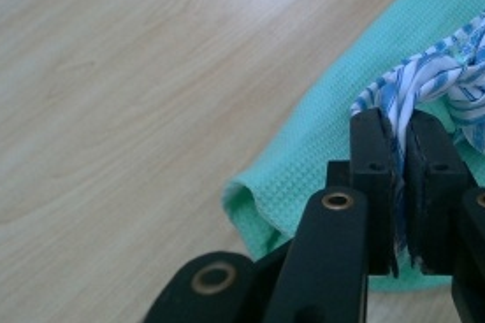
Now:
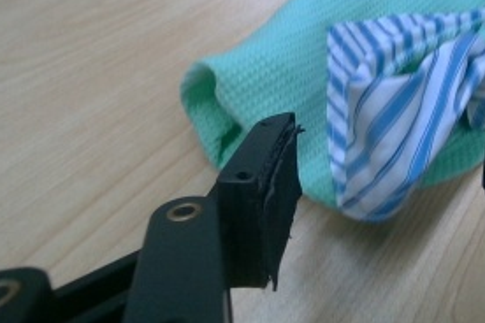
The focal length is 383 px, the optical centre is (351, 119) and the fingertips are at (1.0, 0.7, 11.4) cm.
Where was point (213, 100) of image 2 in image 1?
[253, 210]
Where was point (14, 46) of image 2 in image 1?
[65, 156]
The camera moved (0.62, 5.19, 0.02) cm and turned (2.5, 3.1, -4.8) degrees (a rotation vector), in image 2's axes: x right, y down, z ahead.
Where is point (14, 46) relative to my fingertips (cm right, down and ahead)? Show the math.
In image 1: (65, 156)
Lens distortion: small
Without the rotation = (65, 156) rotated by (-2.5, -3.1, 4.8) degrees = (27, 149)
Parallax in y = 149 - 46 = 103 px
Pixels from centre = 149 - 119 = 30 px
Depth = (focal length × move down - pixels from centre × move ahead) / parallax = (383 × 5.19 - 30 × 0.02) / 103 = (1987.77 - 0.6) / 103 = 1987.17 / 103 = 19.3 cm
Right of the camera ≈ -17.2 cm
Down from the camera ≈ -3.7 cm
From the fingertips = (right, down, depth) - fingertips = (-17.2, -3.7, 19.3) - (1.0, 0.7, 11.4) = (-18.2, -4.4, 7.9) cm
Between the fingers? no
